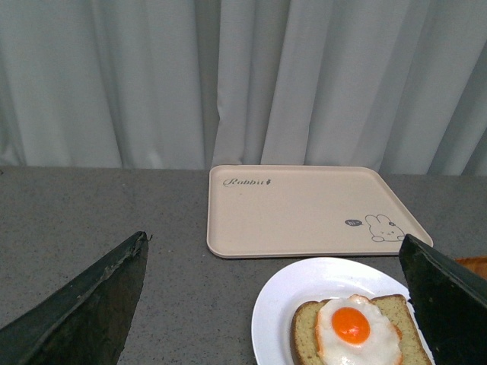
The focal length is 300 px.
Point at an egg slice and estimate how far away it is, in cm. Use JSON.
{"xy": [352, 330], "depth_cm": 31.7}
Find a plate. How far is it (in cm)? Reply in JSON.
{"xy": [320, 277], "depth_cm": 41.2}
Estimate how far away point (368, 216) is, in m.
0.573
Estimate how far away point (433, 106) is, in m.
0.640
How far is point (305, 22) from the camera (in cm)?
51.4
